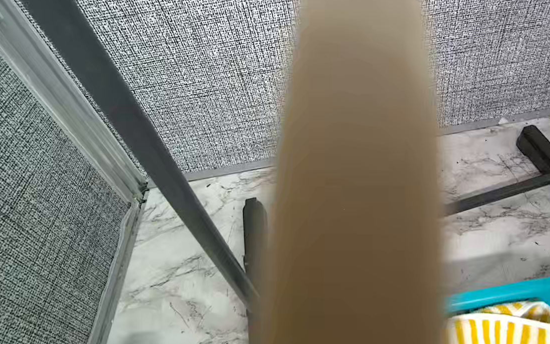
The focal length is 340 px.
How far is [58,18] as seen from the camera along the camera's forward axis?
182 millimetres

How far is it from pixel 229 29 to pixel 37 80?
11.66 inches

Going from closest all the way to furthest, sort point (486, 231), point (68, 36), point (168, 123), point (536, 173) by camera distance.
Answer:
1. point (68, 36)
2. point (486, 231)
3. point (536, 173)
4. point (168, 123)

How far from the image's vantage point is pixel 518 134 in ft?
1.950

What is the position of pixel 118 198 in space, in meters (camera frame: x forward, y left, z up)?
(0.715, 0.290, -0.045)

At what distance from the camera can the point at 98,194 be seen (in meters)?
0.683

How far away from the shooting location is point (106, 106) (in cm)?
21.9

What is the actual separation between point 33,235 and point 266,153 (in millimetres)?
384

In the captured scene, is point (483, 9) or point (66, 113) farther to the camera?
point (66, 113)

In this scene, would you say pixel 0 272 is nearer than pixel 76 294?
Yes

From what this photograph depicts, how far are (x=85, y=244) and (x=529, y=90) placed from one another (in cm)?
88.2

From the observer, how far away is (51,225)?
585mm

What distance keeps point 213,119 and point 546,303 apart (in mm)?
591

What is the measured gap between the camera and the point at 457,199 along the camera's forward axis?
0.544 m

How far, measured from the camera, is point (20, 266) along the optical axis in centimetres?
53.4

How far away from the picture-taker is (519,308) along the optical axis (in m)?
0.333

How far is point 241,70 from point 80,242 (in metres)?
0.380

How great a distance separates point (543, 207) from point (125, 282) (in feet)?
2.304

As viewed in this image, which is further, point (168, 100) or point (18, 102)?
point (168, 100)

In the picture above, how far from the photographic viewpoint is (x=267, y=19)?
0.542 metres

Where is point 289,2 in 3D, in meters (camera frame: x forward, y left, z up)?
(0.522, -0.028, 0.251)

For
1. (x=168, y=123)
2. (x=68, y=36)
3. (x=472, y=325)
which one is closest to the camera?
(x=68, y=36)

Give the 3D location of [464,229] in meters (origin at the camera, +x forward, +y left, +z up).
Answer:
(0.512, -0.316, -0.089)
